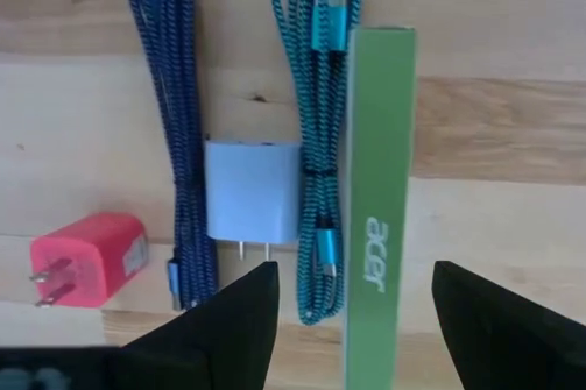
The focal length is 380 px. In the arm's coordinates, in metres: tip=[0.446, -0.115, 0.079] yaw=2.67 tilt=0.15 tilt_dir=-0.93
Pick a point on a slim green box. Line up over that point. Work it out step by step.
Slim green box: at (380, 210)
Spot straight below the gripper: (360, 278)
Offset right in the picture ~ 0.005 m
Offset up in the picture ~ 0.022 m
Picture right, in the arm's axes = (cos(yaw), sin(yaw)) = (cos(2.67), sin(2.67)) = (-0.891, 0.454)
Picture up, in the arm's axes = (-sin(yaw), cos(yaw)) = (-0.454, -0.891)
Move = offset right * picture right + offset up * picture up = 0.005 * (-0.891, 0.454) + 0.022 * (-0.454, -0.891) = (-0.014, -0.017) m
New position = tip + move = (0.446, -0.115) + (-0.014, -0.017) = (0.432, -0.132) m
Distance to move = sqrt((-0.014)**2 + (-0.017)**2) = 0.022 m
Lined up already (within 0.02 m)? 0.022 >= 0.02, so no
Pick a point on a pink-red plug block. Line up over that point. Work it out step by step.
Pink-red plug block: at (87, 259)
Spot straight below the gripper: (360, 278)
Offset right in the picture ~ -0.123 m
Offset up in the picture ~ -0.017 m (as if seen from straight overhead; perspective puts the point's pixel above the landing spot)
Picture right, in the arm's axes = (cos(yaw), sin(yaw)) = (cos(2.67), sin(2.67)) = (-0.891, 0.454)
Picture up, in the arm's axes = (-sin(yaw), cos(yaw)) = (-0.454, -0.891)
Move = offset right * picture right + offset up * picture up = -0.123 * (-0.891, 0.454) + (-0.017) * (-0.454, -0.891) = (0.117, -0.041) m
New position = tip + move = (0.446, -0.115) + (0.117, -0.041) = (0.563, -0.156) m
Distance to move = sqrt(0.117**2 + (-0.041)**2) = 0.124 m
Lined up already (within 0.02 m)? 0.124 >= 0.02, so no
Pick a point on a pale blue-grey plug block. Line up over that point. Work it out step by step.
Pale blue-grey plug block: at (251, 191)
Spot straight below the gripper: (360, 278)
Offset right in the picture ~ -0.050 m
Offset up in the picture ~ 0.013 m
Picture right, in the arm's axes = (cos(yaw), sin(yaw)) = (cos(2.67), sin(2.67)) = (-0.891, 0.454)
Picture up, in the arm's axes = (-sin(yaw), cos(yaw)) = (-0.454, -0.891)
Move = offset right * picture right + offset up * picture up = -0.050 * (-0.891, 0.454) + 0.013 * (-0.454, -0.891) = (0.039, -0.034) m
New position = tip + move = (0.446, -0.115) + (0.039, -0.034) = (0.485, -0.149) m
Distance to move = sqrt(0.039**2 + (-0.034)**2) = 0.052 m
Lined up already (within 0.02 m)? 0.052 >= 0.02, so no
